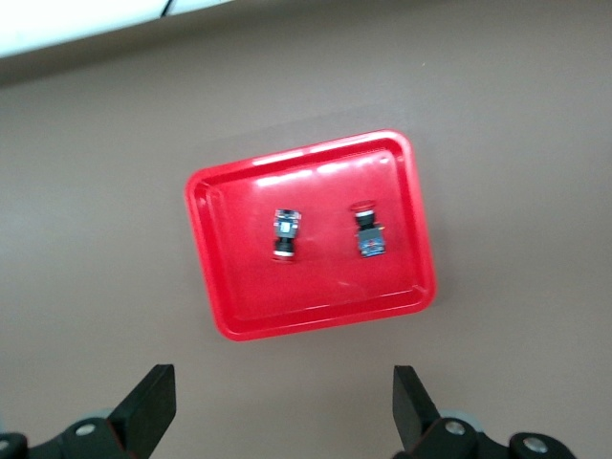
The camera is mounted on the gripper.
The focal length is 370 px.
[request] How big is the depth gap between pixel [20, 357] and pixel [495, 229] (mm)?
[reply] 89 mm
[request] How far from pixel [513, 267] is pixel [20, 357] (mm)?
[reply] 811 mm
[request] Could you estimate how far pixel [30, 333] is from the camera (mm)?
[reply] 618 mm
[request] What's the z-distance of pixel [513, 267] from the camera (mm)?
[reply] 539 mm
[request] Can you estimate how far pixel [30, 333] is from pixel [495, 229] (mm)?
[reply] 765 mm
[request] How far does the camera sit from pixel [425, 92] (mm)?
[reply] 523 mm
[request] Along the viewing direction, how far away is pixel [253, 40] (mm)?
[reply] 535 mm
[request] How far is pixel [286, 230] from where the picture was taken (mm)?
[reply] 526 mm
